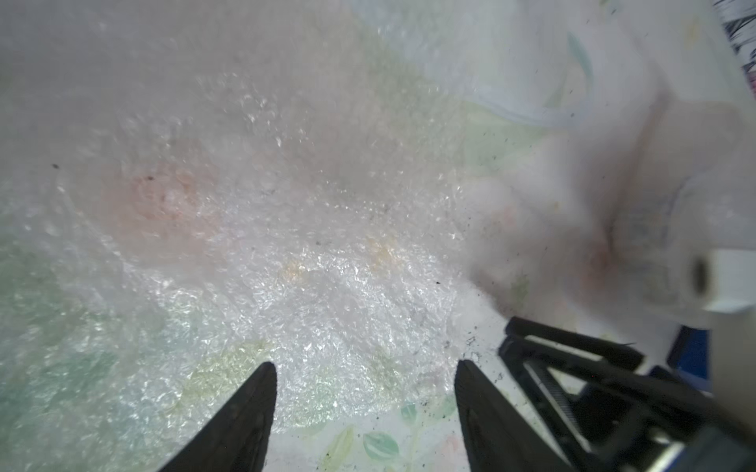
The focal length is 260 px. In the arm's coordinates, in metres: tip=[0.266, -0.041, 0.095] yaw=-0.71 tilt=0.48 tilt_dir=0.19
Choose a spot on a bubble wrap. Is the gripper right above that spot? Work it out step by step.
Bubble wrap: at (327, 286)
Spot straight below the gripper: (332, 299)
Error right in the picture ≈ -0.003 m
Error up in the picture ≈ 0.008 m
Picture right, in the arm's axes = (cos(yaw), sin(yaw)) = (cos(-0.71), sin(-0.71)) = (0.758, -0.652)
Picture up, in the arm's axes = (-sin(yaw), cos(yaw)) = (0.652, 0.758)
Move = error right × picture right + error up × picture up = -0.003 × (0.758, -0.652) + 0.008 × (0.652, 0.758) = (0.003, 0.008) m
Goal = tip + move = (0.266, -0.041) + (0.003, 0.008) = (0.269, -0.033) m
Distance to move = √(0.003² + 0.008²) = 0.009 m
Lined up (within 0.02 m)? 0.009 < 0.02, so yes
